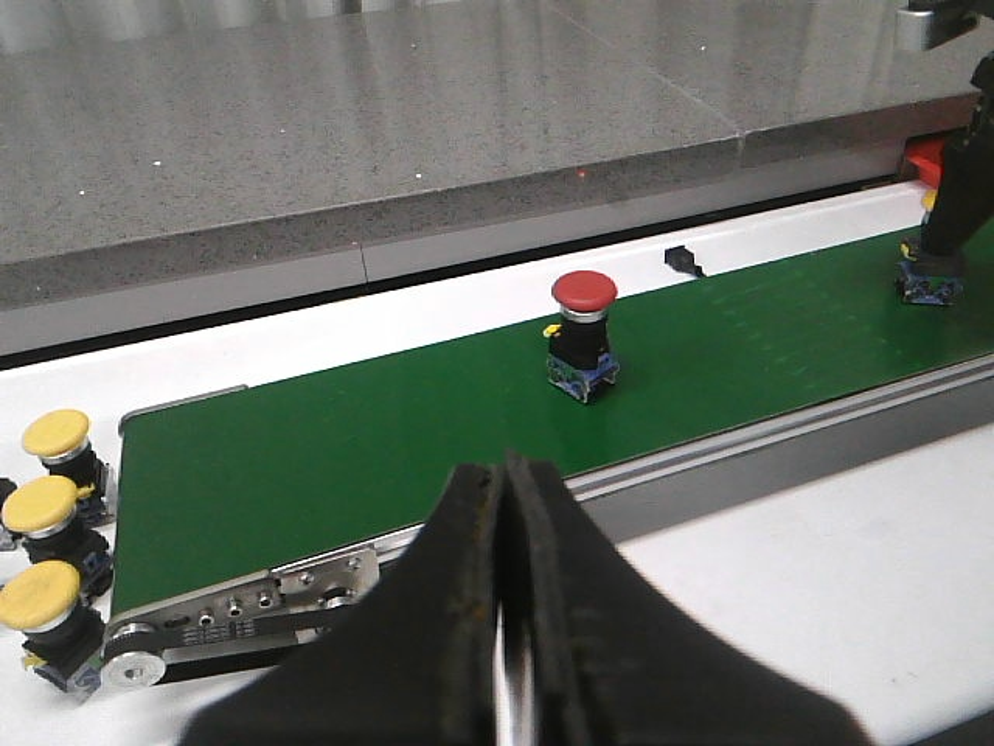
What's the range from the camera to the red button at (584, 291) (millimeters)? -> 436 mm
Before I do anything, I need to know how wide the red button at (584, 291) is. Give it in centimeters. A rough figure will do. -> 4 cm
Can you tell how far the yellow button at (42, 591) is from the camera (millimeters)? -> 379 mm
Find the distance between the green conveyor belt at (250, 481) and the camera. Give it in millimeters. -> 437 mm
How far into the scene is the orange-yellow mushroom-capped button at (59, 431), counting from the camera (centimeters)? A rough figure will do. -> 47 cm
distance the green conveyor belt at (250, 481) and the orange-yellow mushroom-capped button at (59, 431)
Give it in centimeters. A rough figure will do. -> 14 cm
